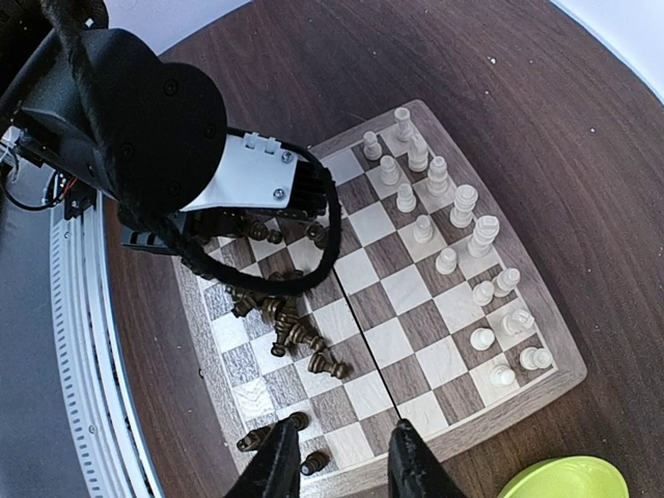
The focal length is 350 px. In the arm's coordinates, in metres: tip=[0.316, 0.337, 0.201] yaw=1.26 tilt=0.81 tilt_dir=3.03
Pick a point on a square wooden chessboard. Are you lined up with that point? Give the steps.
Square wooden chessboard: pixel (395, 319)
Spot straight below the gripper: (387, 400)
Gap right in the picture ≈ 0.008 m
Gap up in the picture ≈ 0.060 m
Picture right, in the arm's axes = (cos(yaw), sin(yaw)) = (cos(1.26), sin(1.26)) = (0.306, 0.952)
Picture up, in the arm's axes = (-sin(yaw), cos(yaw)) = (-0.952, 0.306)
Move = gap right × picture right + gap up × picture up = 0.008 × (0.306, 0.952) + 0.060 × (-0.952, 0.306) = (-0.055, 0.026) m
Target = tip + move = (0.316, 0.337) + (-0.055, 0.026) = (0.261, 0.363) m
Length of the move = √((-0.055)² + 0.026²) = 0.061 m
Lined up (within 0.02 m)? 0.061 ≥ 0.02, so no
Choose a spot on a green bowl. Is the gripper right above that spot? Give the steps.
Green bowl: pixel (575, 476)
Spot straight below the gripper: (387, 400)
Gap right in the picture ≈ 0.149 m
Gap up in the picture ≈ -0.082 m
Picture right, in the arm's axes = (cos(yaw), sin(yaw)) = (cos(1.26), sin(1.26)) = (0.306, 0.952)
Picture up, in the arm's axes = (-sin(yaw), cos(yaw)) = (-0.952, 0.306)
Move = gap right × picture right + gap up × picture up = 0.149 × (0.306, 0.952) + (-0.082) × (-0.952, 0.306) = (0.124, 0.117) m
Target = tip + move = (0.316, 0.337) + (0.124, 0.117) = (0.440, 0.454) m
Length of the move = √(0.124² + 0.117²) = 0.170 m
Lined up (within 0.02 m)? 0.170 ≥ 0.02, so no
